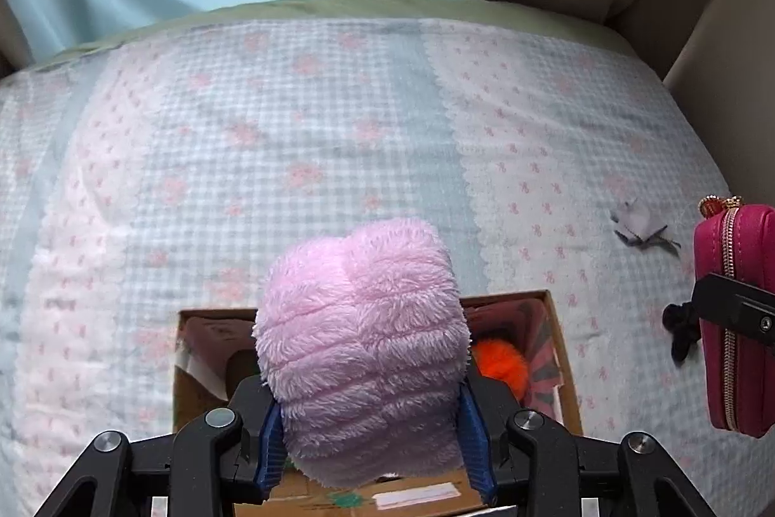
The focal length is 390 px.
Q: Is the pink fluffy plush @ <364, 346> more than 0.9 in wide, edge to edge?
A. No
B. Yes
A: B. Yes
